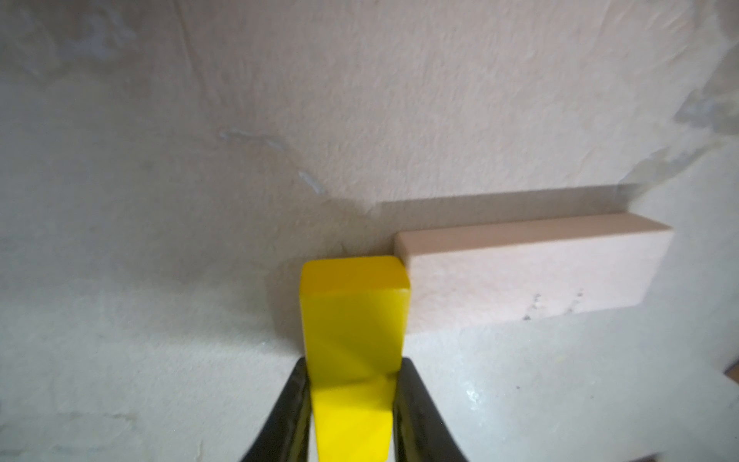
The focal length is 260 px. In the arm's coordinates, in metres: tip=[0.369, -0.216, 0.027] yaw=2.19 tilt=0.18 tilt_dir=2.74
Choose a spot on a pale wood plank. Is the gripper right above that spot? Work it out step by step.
Pale wood plank: at (520, 276)
Going straight down, the gripper lands at: (361, 372)
Offset right in the image ≈ 0.050 m
Offset up in the image ≈ 0.038 m
Image right, in the arm's axes = (cos(yaw), sin(yaw)) = (cos(2.19), sin(2.19)) = (-0.580, 0.814)
Image up, in the arm's axes = (-sin(yaw), cos(yaw)) = (-0.814, -0.580)
Move = offset right × image right + offset up × image up = 0.050 × (-0.580, 0.814) + 0.038 × (-0.814, -0.580) = (-0.060, 0.019) m
New position = tip + move = (0.369, -0.216) + (-0.060, 0.019) = (0.309, -0.197) m
Length of the move = √((-0.060)² + 0.019²) = 0.063 m
Lined up (within 0.02 m)? 0.063 ≥ 0.02, so no
